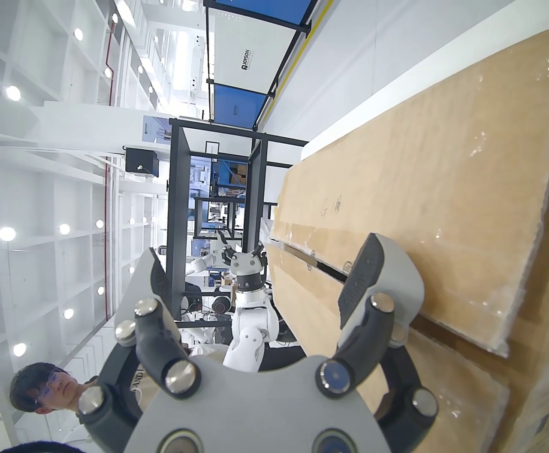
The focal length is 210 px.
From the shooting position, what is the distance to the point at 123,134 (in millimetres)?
3061

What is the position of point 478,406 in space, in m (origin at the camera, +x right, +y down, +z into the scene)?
(0.077, 0.068, 0.067)

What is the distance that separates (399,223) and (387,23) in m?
1.705

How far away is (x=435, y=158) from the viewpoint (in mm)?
95

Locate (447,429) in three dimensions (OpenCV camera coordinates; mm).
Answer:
(73, 86, 76)

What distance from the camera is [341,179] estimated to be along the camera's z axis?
0.170 metres

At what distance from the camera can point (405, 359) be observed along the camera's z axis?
74 millimetres

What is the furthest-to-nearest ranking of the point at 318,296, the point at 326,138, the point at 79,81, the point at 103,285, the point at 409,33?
the point at 103,285, the point at 79,81, the point at 409,33, the point at 326,138, the point at 318,296

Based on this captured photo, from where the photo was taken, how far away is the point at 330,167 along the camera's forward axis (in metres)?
0.190

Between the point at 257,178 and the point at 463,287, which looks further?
the point at 257,178

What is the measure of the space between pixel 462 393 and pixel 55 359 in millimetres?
5321

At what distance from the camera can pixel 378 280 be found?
3.09 inches

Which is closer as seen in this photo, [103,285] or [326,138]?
[326,138]

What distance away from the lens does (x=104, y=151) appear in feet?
10.063

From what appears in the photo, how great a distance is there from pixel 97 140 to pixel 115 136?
26.7 cm

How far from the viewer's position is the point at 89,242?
3.983 m

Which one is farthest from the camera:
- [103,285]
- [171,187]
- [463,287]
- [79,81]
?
[103,285]

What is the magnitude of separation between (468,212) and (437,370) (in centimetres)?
6.8

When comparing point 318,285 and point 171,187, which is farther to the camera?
point 171,187

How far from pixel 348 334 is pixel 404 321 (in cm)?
2.3

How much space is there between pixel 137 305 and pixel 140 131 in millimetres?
3894

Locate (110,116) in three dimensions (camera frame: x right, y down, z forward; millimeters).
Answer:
(-2416, -1600, 2965)

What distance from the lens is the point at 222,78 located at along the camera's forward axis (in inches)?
104.18
